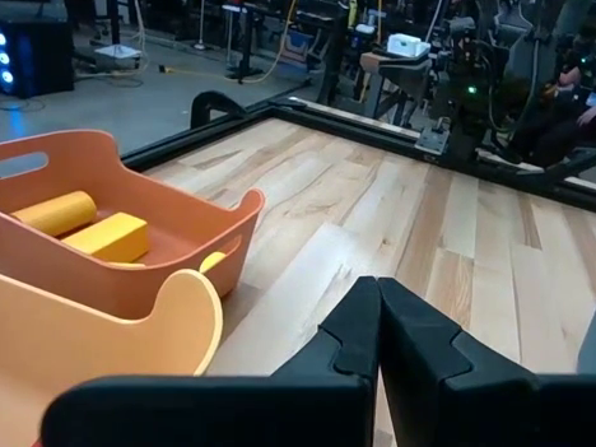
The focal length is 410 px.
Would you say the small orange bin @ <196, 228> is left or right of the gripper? The answer is left.
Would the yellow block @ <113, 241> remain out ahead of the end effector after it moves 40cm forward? no
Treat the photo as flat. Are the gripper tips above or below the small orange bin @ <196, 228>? In the photo, the gripper tips are below the small orange bin @ <196, 228>.
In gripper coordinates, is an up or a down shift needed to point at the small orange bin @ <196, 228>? Move down.
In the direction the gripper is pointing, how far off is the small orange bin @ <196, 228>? Estimated 25.1cm.
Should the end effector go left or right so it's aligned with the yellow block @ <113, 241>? Left, I think.
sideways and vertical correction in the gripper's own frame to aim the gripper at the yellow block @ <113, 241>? Go 18.4cm left and 6.2cm down.
